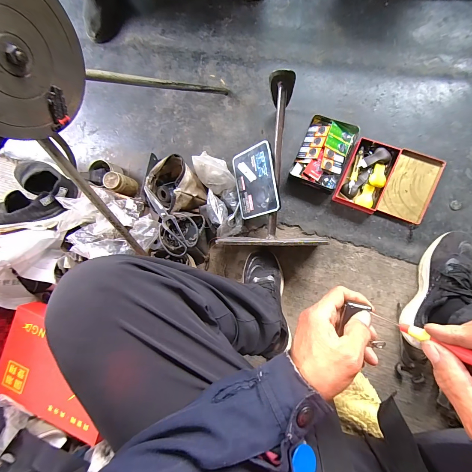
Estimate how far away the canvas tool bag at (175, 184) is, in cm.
64.6
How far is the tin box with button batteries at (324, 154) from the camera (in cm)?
61.1
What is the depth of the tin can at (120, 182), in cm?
67.8
